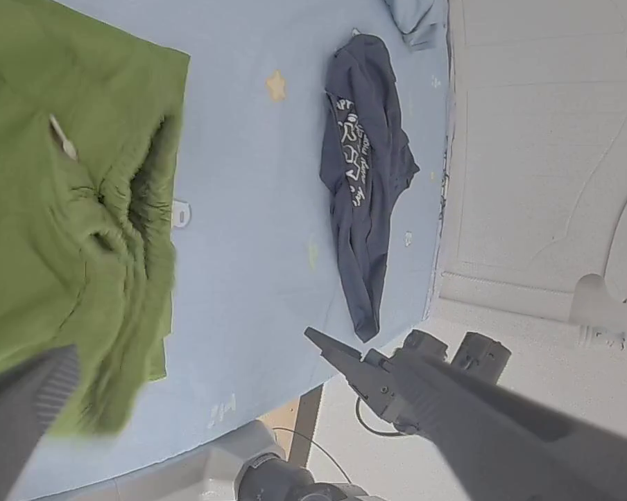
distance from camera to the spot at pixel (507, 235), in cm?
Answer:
97.2 centimetres
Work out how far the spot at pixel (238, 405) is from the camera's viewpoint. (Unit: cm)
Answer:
45.4 centimetres
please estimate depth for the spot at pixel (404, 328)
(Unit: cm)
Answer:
91.3 centimetres
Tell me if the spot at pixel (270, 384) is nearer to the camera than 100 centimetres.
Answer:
yes
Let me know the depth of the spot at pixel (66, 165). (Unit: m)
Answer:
0.213 metres
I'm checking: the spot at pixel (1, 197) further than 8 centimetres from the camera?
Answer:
yes
